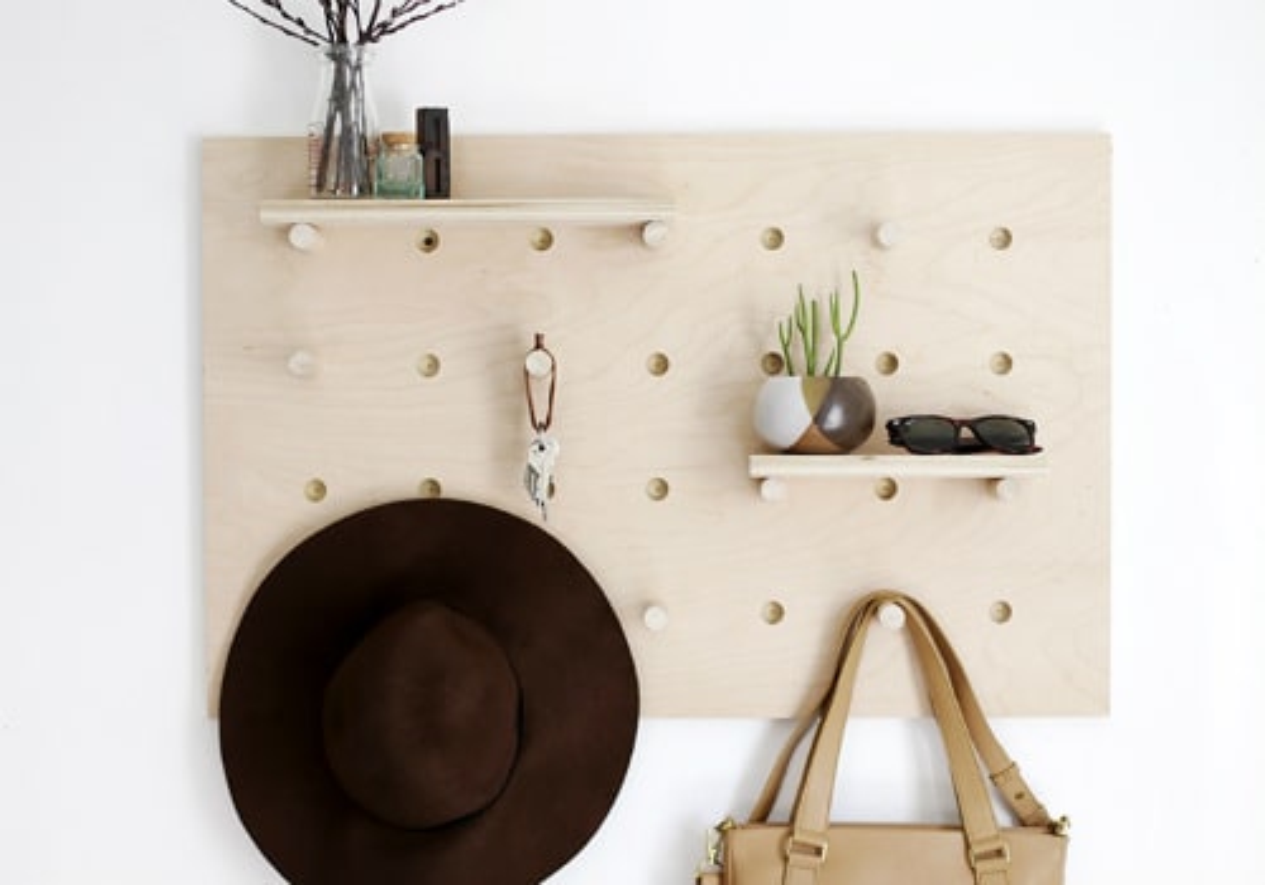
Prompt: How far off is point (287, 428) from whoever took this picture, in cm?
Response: Approximately 208.3 centimeters.

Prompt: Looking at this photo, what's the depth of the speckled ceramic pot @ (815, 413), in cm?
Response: Approximately 195.9 centimeters.

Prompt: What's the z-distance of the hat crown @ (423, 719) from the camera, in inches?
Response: Approximately 77.1 inches.

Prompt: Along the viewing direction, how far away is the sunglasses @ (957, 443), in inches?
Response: Approximately 77.9 inches.

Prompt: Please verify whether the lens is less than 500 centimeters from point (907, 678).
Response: Yep.

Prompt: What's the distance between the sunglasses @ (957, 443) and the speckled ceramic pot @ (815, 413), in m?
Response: Approximately 0.141 meters.

